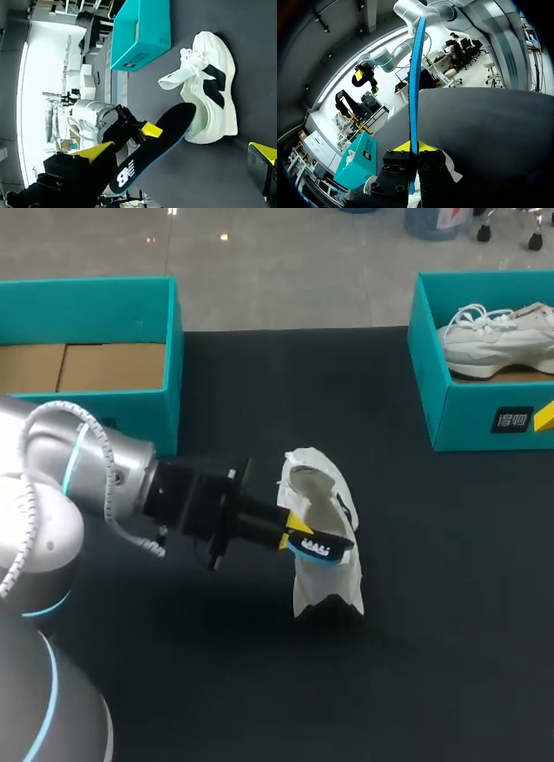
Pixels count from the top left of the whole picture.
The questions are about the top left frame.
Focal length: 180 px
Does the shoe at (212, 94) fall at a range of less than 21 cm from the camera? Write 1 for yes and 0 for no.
0
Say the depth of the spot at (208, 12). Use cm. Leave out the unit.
46.7
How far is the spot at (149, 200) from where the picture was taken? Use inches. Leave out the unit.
79.1
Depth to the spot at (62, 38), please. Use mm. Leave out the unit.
4408
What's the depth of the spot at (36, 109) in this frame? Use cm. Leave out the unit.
416.1
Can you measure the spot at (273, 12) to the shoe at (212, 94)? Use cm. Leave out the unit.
23.4
